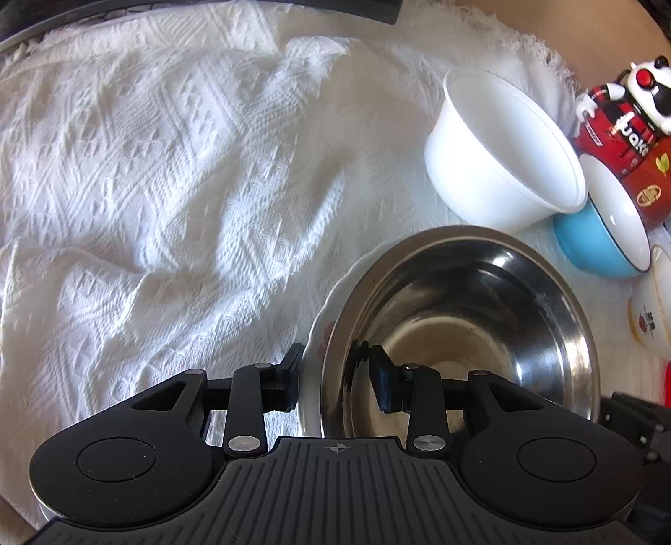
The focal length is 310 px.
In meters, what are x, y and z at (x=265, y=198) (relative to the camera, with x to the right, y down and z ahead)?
(-0.040, -0.044, 0.170)

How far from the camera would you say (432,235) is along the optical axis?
0.137 meters

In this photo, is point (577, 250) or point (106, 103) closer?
point (106, 103)

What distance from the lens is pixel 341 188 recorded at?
0.190m

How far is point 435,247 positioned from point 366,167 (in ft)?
0.347

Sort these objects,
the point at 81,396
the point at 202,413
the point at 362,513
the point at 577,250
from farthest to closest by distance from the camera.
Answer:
the point at 577,250
the point at 81,396
the point at 202,413
the point at 362,513

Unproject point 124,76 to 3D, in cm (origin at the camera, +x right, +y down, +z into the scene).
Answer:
(-16.8, -15.9, 16.9)

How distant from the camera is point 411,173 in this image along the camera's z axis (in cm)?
24.2

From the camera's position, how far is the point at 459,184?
0.683 feet

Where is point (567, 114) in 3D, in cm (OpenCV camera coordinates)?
(32.5, -23.0, 31.2)

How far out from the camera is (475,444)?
0.058m

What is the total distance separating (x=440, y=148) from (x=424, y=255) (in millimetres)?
115

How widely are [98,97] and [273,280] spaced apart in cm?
20.7

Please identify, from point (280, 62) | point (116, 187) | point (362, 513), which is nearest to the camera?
point (362, 513)

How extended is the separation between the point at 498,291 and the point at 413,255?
0.071 meters

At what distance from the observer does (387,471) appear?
54 millimetres

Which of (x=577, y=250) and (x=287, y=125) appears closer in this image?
(x=287, y=125)

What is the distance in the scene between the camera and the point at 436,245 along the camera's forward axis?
13.7 cm

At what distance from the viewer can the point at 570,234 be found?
0.238 m

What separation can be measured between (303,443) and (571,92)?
1.650 ft

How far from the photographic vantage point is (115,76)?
0.167m

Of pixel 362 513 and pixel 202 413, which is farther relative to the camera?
pixel 202 413

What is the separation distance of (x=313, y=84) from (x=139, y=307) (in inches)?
7.14
